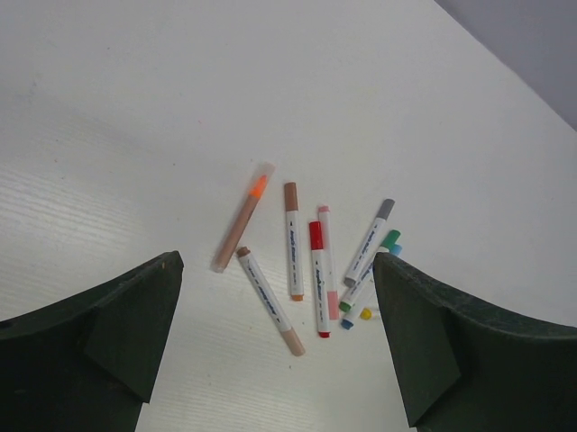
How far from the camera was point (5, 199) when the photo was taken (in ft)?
0.84

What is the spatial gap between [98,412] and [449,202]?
0.49 meters

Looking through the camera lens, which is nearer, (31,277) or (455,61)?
(31,277)

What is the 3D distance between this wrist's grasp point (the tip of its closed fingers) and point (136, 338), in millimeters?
62

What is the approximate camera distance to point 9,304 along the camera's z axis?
251mm

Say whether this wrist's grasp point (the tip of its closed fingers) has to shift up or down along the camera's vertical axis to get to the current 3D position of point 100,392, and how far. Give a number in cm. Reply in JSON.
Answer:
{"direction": "down", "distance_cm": 2.7}

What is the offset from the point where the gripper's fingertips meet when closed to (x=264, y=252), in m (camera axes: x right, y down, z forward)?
(-0.020, 0.015, 0.202)

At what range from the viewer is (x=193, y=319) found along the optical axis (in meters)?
0.31

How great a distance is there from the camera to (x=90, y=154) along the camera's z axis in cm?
28.8

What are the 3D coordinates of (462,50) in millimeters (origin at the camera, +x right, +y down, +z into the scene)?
(276, -274, 560)

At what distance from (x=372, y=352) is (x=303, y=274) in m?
0.13

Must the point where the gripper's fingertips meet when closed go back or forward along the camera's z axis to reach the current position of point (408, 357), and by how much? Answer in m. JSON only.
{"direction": "back", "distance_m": 0.039}

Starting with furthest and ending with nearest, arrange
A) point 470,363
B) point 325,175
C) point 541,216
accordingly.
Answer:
point 541,216 → point 325,175 → point 470,363

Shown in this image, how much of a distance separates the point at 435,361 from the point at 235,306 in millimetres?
260

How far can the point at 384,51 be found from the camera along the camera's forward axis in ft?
1.54

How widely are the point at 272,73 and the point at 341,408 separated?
36.7cm

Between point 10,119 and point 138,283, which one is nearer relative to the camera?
point 138,283

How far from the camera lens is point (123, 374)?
3.93 inches

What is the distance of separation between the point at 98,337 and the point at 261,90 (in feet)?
1.08

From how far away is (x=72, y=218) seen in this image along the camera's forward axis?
0.907 feet

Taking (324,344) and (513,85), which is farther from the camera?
(513,85)

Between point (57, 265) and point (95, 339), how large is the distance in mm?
225

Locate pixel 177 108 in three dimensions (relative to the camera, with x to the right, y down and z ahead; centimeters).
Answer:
(-10.6, -10.5, 32.7)

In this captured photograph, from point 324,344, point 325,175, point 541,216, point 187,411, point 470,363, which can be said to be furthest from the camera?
point 541,216

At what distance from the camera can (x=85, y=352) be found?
0.08 metres

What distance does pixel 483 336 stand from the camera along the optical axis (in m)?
0.07

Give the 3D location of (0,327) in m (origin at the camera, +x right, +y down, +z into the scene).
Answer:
(-0.064, 0.023, 0.077)
